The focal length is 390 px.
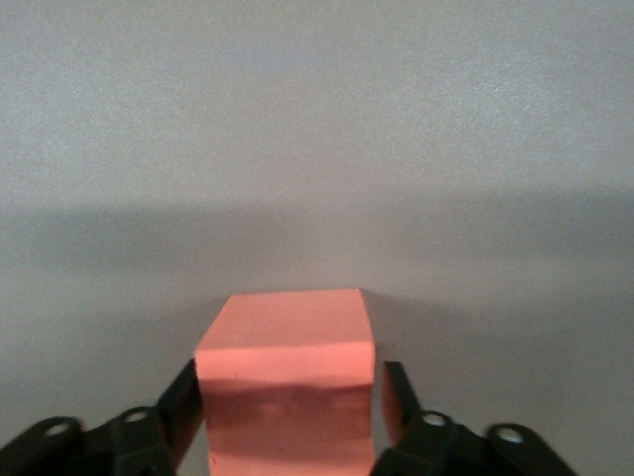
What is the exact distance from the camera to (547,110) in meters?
0.164

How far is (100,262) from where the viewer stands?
7.24 inches

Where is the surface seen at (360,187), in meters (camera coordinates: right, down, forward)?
(0.018, -0.024, 0.173)

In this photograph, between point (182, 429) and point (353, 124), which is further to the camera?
point (353, 124)

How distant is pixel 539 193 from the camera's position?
17.1cm

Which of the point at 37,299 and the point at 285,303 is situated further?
the point at 37,299

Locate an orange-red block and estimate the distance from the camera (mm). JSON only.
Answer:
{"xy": [287, 342], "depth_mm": 126}

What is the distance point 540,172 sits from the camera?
0.169m

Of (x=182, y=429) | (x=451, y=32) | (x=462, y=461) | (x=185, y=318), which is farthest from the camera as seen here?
(x=185, y=318)

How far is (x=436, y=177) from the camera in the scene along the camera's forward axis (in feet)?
0.562

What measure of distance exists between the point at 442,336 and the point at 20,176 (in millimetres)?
213

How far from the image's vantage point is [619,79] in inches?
6.35

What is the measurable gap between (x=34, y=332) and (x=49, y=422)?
115 mm

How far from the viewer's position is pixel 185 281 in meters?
0.184

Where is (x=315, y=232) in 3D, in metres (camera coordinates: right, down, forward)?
(-0.002, -0.004, 0.178)

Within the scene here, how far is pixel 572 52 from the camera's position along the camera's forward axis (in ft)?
0.524

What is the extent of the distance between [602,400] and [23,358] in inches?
11.56

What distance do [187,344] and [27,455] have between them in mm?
99
